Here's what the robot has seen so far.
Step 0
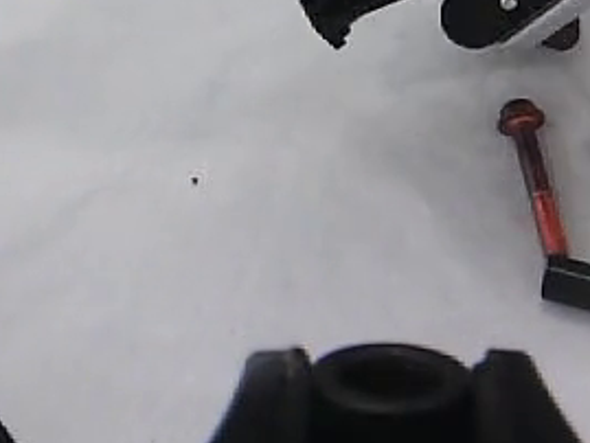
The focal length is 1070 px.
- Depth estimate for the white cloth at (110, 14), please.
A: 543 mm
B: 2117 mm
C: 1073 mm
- A
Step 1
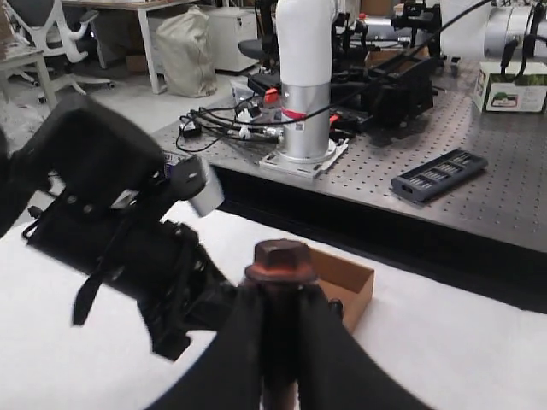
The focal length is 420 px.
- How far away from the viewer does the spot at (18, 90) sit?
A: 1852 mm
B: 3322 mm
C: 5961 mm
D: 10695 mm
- B
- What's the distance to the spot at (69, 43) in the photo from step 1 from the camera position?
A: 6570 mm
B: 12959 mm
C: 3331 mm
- C
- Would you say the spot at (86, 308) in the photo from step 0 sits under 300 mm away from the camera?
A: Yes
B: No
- B
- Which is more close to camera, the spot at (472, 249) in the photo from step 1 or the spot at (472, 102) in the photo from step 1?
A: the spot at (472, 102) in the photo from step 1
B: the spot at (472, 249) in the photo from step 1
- B
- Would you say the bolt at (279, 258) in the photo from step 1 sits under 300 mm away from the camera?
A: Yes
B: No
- A
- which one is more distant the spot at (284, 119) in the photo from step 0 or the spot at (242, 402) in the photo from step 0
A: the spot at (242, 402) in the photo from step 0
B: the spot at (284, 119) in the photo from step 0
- B
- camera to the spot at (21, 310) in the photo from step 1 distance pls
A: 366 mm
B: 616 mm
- B
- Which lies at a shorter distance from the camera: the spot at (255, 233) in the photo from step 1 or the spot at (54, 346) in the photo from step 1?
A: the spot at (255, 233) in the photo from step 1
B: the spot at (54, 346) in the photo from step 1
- B
